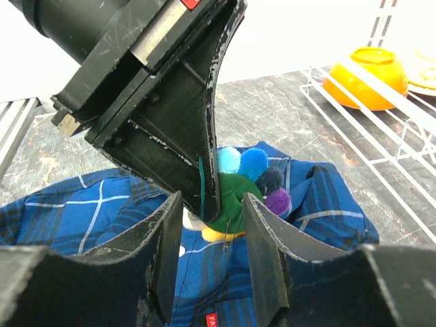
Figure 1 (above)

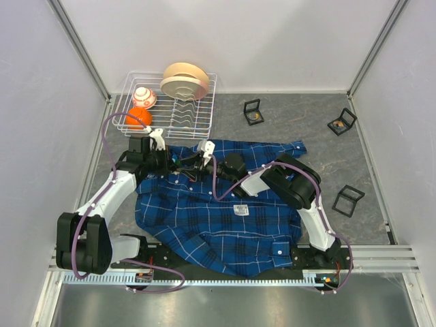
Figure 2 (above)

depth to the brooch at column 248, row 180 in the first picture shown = 16.1 centimetres
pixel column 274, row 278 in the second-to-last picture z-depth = 7.3 centimetres
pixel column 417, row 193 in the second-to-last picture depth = 28.3 centimetres
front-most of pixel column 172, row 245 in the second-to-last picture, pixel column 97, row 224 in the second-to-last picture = Pixel column 172, row 245 in the second-to-last picture
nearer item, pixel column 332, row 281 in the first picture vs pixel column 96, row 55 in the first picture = Pixel column 332, row 281 in the first picture
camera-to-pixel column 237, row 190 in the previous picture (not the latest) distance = 16.1 centimetres
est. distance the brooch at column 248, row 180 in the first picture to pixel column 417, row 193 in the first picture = 23.2 centimetres
